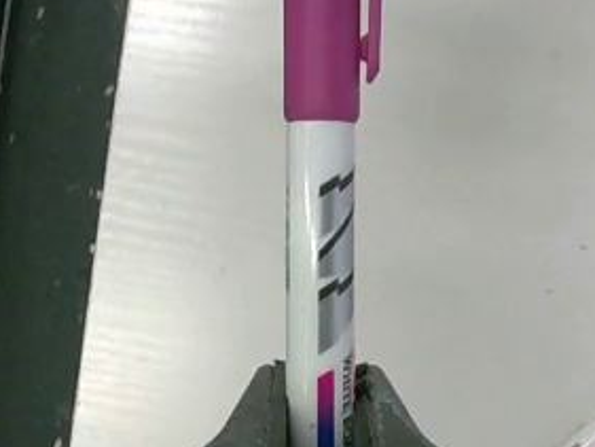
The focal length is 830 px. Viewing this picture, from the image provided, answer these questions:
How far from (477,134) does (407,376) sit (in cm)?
8.9

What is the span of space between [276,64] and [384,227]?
0.067 metres

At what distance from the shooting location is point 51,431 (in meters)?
0.286

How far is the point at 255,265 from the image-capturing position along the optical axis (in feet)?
0.939

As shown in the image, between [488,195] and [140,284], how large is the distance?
0.125 m

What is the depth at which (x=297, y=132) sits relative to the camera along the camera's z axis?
117 millimetres

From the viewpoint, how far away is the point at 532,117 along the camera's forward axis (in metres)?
0.295

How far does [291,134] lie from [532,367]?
0.204 metres

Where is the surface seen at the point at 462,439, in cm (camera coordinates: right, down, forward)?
(5.9, 7.7, 28.8)

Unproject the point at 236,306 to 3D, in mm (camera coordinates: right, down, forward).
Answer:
(-21, 29, 285)

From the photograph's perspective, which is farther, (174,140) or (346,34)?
(174,140)

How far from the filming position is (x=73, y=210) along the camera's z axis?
0.289 meters

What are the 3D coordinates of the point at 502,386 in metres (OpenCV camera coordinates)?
(0.074, 0.059, 0.290)

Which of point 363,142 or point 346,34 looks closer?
point 346,34

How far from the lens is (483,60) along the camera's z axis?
295mm

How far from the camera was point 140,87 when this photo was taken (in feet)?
0.940

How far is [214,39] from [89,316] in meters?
0.104

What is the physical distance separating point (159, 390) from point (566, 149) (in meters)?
0.167

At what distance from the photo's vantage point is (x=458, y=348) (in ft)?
0.951

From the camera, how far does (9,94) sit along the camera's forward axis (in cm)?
28.8
